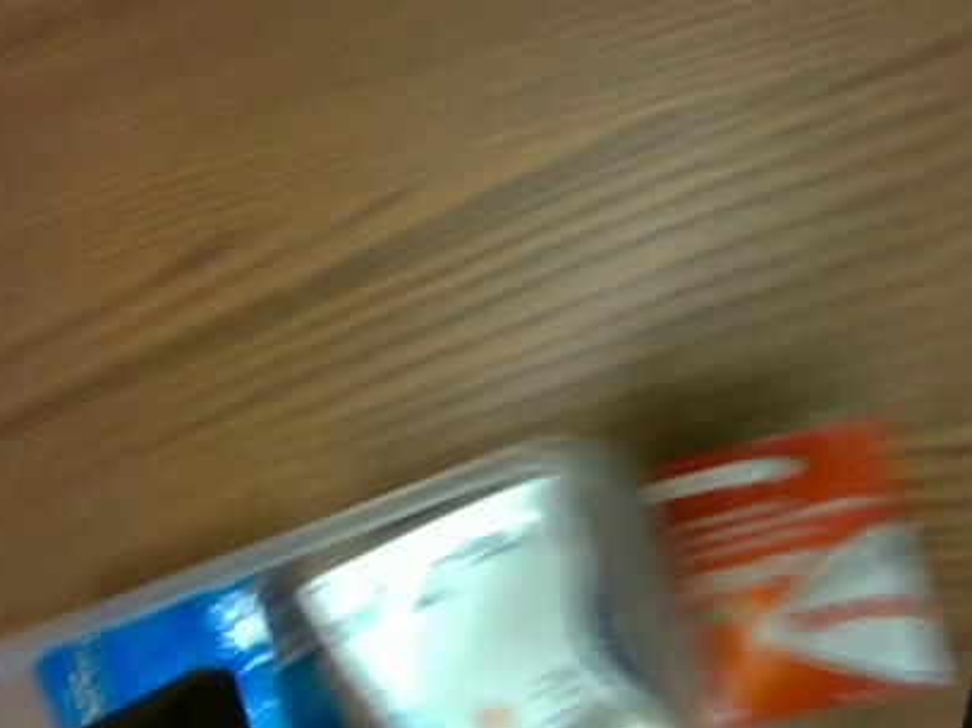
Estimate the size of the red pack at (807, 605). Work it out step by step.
Actual size: about 8.3 cm
Edges: (764, 438), (833, 702)
Apparent size = sqrt((833 - 764)^2 + (702 - 438)^2) = 273 px
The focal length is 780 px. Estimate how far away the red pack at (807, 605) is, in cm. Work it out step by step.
Distance from the camera = focal length * actual size / apparent size = 780 * 8.3 / 273 = 23.7 cm
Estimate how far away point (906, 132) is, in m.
0.242
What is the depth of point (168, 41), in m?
0.262
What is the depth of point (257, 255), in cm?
26.8
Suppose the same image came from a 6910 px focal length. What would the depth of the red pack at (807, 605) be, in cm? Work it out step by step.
Distance from the camera = focal length * actual size / apparent size = 6910 * 8.3 / 273 = 210.1 cm
